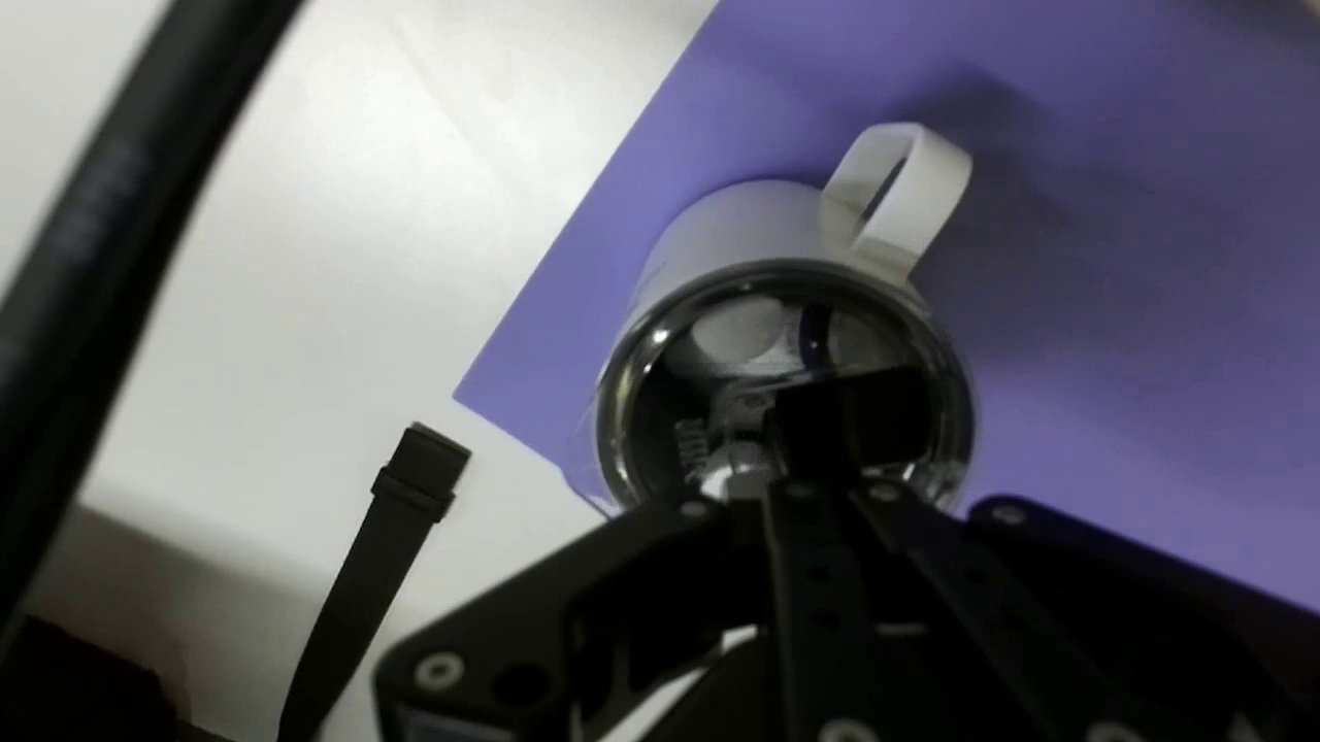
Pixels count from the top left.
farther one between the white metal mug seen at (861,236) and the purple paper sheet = purple paper sheet
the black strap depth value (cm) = 30
